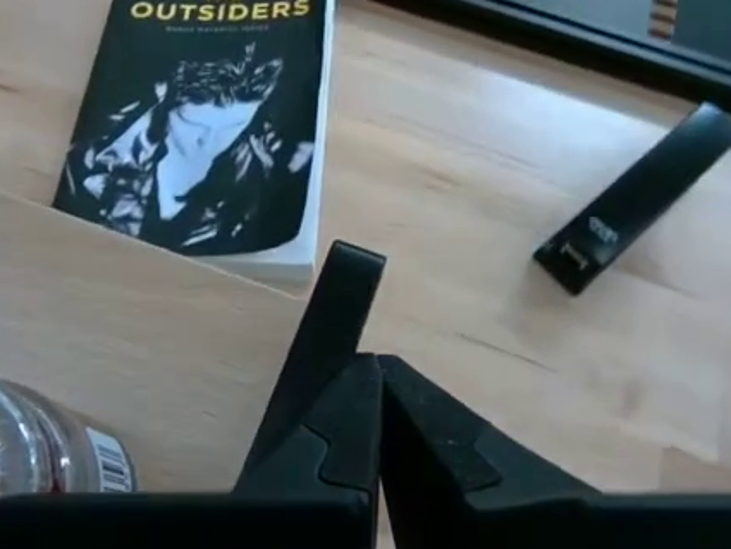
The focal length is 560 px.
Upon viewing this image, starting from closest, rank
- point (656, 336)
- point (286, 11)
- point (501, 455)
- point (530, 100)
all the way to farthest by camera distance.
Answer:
point (501, 455) < point (656, 336) < point (286, 11) < point (530, 100)

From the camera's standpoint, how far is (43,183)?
303mm

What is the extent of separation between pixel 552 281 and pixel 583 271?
22 millimetres

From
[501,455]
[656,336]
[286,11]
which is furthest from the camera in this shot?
[286,11]

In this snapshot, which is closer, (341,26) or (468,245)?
(468,245)

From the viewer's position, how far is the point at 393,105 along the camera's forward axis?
1.163ft

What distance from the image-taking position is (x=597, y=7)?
39.5 centimetres

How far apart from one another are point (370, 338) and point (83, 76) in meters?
0.242

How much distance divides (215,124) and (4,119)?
133 mm

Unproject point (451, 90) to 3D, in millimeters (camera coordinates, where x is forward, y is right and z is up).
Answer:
(365, 54, 119)

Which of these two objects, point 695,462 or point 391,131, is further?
point 391,131

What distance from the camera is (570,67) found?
385 millimetres

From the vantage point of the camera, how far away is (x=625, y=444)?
11.26 inches

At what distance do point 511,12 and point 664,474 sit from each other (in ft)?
0.962

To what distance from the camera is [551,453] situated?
280 millimetres

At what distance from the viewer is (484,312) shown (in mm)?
305

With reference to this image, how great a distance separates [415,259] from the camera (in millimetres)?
313

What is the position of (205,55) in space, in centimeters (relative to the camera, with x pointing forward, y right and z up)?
(32.6, -9.6, 13.0)

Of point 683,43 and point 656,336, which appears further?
point 683,43

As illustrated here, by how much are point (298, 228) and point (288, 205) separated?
1.5 centimetres

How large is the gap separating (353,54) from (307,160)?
0.121 meters

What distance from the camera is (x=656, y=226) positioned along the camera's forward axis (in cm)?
34.1

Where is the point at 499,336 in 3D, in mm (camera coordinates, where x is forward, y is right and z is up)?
(301, 70, -33)
